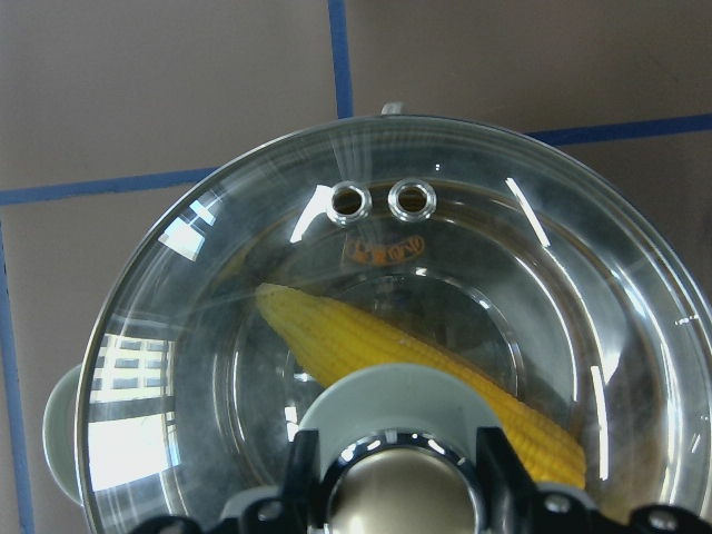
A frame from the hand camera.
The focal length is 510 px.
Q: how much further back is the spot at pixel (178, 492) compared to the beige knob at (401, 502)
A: about 87mm
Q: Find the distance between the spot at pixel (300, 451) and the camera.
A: about 137mm
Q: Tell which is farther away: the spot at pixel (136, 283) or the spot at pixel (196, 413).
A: the spot at pixel (196, 413)
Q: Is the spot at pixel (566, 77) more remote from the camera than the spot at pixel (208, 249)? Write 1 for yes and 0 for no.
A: 1
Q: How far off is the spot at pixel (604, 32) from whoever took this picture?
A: about 318mm
